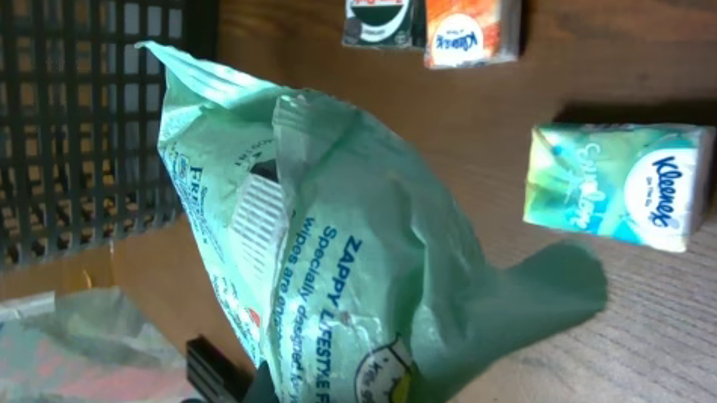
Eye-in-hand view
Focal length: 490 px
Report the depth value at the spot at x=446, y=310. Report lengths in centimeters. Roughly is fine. about 7 cm
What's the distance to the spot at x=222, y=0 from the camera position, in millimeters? about 499 mm
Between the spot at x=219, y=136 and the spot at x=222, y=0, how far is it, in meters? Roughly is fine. about 0.46 m
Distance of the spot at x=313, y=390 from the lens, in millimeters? about 63 mm
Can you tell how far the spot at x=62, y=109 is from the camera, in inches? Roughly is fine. about 16 in
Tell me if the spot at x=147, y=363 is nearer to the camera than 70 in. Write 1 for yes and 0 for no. 1
